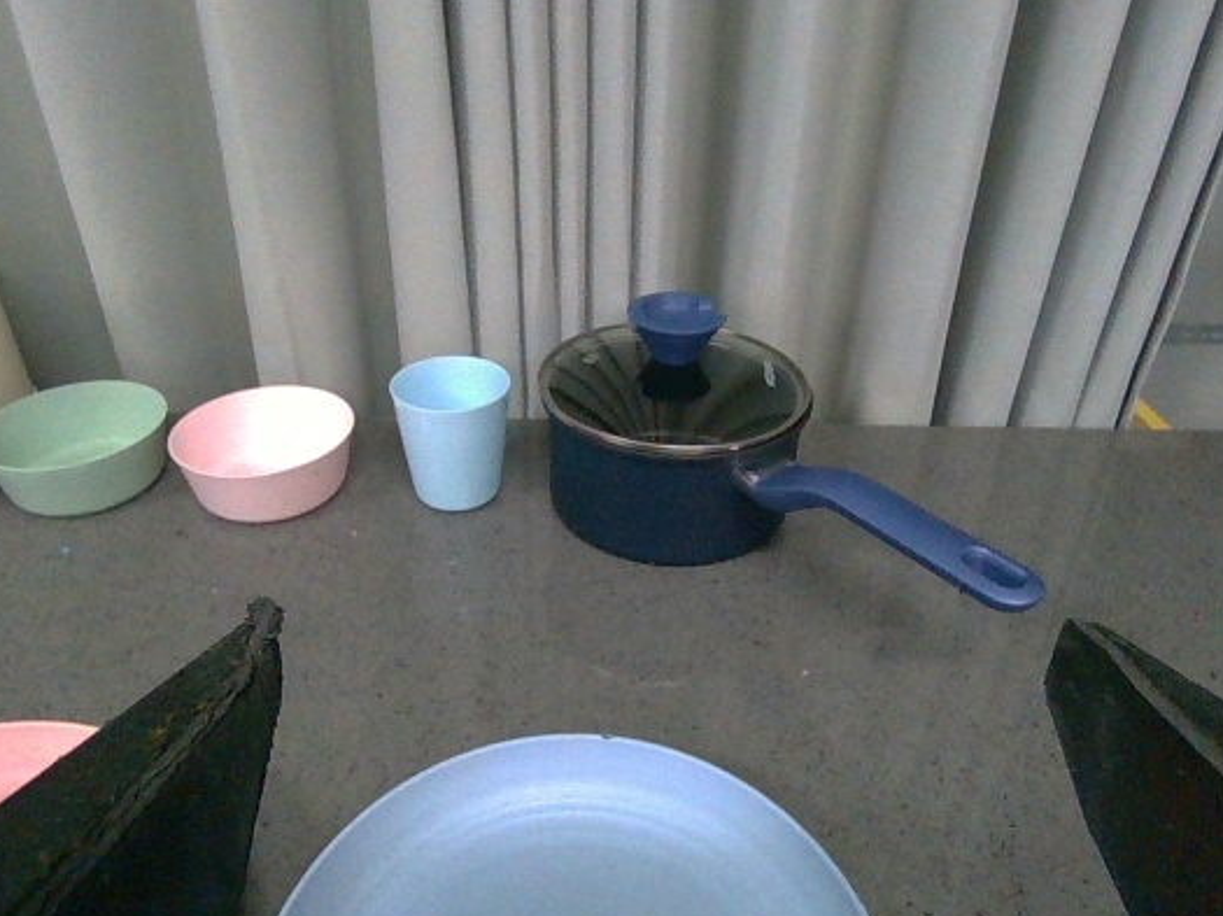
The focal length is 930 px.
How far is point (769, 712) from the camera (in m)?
0.460
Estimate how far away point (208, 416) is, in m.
0.640
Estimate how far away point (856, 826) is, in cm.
40.3
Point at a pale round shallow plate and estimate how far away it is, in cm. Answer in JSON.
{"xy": [567, 858], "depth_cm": 37.9}
